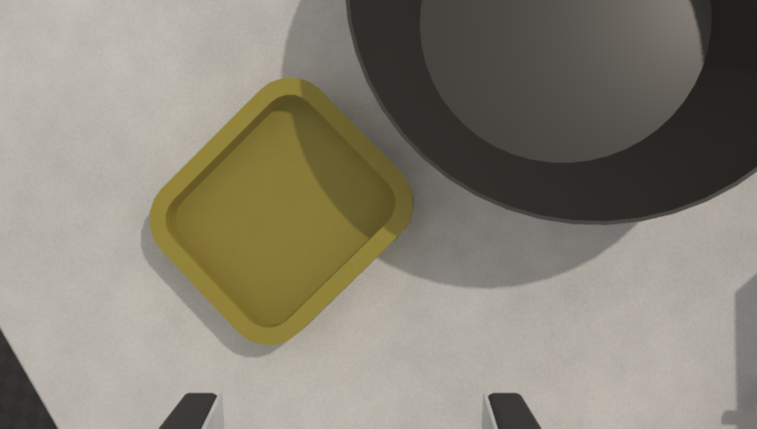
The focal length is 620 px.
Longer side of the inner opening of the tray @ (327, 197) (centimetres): 6.2
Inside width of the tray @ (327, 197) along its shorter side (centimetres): 5.3
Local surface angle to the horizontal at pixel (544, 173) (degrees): 58
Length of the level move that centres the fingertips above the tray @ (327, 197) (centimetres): 5.7
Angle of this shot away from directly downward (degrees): 5
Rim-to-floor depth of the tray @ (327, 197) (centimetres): 0.8
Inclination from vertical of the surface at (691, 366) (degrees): 90
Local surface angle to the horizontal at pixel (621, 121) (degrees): 0
